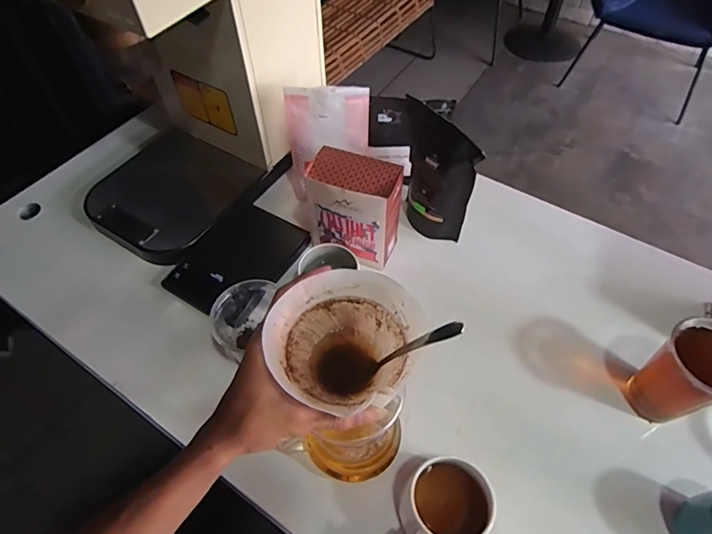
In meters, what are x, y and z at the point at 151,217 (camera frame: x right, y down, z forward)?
(-0.304, -0.073, 0.679)

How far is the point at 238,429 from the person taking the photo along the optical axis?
342 mm

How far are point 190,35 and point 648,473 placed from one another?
30.01 inches

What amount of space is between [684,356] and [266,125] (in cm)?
59.8

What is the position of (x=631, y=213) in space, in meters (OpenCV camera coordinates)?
(1.096, -0.213, 1.818)

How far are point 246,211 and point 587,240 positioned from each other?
20.24 inches

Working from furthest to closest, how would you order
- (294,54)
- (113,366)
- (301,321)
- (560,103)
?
(560,103) > (294,54) > (113,366) > (301,321)

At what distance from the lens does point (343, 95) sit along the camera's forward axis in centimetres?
59.4

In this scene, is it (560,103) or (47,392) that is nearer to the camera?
(47,392)

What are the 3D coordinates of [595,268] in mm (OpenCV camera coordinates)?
(347, 2, 659)

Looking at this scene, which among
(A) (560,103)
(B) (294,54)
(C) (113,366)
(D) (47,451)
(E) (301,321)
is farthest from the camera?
(A) (560,103)

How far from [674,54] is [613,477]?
97.59 inches

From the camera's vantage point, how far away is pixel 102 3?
1.456 feet

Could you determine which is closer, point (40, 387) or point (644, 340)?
point (644, 340)

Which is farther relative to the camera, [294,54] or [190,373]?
[294,54]

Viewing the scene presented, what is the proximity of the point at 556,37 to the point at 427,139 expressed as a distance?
225.4cm

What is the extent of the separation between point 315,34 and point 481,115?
190.6cm

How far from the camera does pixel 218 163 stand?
74.5cm

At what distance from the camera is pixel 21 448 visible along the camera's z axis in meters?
1.33

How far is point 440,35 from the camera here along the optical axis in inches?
90.90

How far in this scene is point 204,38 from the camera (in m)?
0.59

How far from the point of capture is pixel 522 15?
8.073ft

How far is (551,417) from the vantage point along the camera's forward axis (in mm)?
544
